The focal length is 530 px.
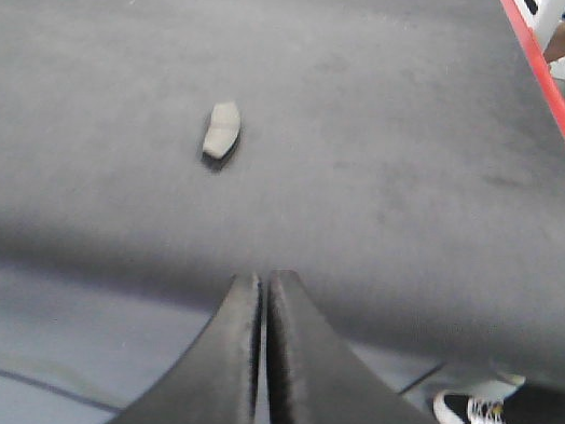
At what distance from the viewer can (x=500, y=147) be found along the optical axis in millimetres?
645

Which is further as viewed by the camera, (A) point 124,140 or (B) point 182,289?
(A) point 124,140

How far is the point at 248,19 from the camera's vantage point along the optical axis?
79.5 centimetres

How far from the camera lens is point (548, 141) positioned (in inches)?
26.20

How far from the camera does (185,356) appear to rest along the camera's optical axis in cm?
8.1

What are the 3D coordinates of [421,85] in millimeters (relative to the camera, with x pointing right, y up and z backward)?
(188, 172, -722)

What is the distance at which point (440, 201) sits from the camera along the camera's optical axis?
1.847ft

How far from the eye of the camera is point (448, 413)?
1.270 metres

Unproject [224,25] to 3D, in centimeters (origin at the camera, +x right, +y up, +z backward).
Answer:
(-8.6, 27.7, -77.3)

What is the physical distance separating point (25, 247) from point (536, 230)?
19.33 inches

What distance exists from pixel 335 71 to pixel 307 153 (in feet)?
0.620

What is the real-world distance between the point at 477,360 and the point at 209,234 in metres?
0.265

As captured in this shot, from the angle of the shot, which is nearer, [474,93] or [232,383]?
[232,383]

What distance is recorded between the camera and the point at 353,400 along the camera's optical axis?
2.80 inches

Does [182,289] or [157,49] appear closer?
[182,289]

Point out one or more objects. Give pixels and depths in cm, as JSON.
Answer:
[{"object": "dark trouser leg", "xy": [550, 411], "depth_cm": 114.9}]

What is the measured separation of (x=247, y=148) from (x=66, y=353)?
0.771m

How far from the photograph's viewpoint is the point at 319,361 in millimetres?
81
